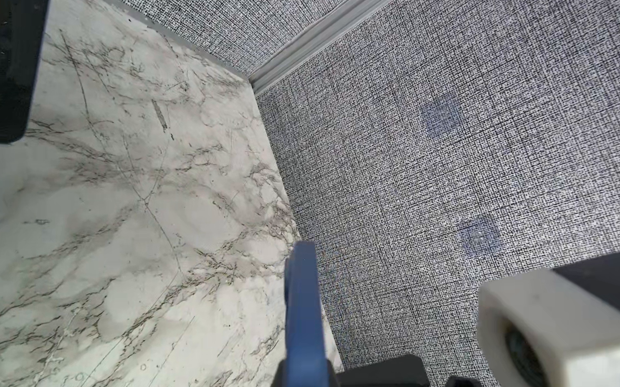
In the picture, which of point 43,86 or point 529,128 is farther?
point 529,128

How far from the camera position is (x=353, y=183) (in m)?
0.653

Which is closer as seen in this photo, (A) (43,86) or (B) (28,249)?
(B) (28,249)

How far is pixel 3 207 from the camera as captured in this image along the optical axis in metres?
0.212

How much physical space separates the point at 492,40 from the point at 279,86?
44.8 centimetres

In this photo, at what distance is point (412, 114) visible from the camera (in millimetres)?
602

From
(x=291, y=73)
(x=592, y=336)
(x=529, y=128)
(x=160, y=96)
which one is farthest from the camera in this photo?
(x=291, y=73)

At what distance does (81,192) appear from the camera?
26.7 cm

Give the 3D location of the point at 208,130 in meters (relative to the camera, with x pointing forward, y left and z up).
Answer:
(0.477, 0.173, 0.098)

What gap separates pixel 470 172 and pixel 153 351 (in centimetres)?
58.3

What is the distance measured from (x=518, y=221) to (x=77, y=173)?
668 mm

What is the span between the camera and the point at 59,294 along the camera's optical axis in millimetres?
220

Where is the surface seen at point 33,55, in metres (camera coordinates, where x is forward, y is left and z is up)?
(0.181, 0.178, 0.083)

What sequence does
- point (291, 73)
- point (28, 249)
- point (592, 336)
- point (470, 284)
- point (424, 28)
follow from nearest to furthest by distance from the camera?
point (592, 336)
point (28, 249)
point (470, 284)
point (424, 28)
point (291, 73)

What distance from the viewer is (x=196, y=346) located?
1.009 ft

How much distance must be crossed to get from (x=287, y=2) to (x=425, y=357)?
0.742 meters

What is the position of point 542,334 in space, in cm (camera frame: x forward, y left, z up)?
(7.0, -5.8, -3.3)

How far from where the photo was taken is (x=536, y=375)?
8.1 centimetres

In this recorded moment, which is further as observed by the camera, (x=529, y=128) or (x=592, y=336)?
(x=529, y=128)

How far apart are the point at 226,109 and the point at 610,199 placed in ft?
2.218

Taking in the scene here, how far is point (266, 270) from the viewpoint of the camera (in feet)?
1.559

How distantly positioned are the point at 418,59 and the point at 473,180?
0.252 metres

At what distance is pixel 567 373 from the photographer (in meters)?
0.064
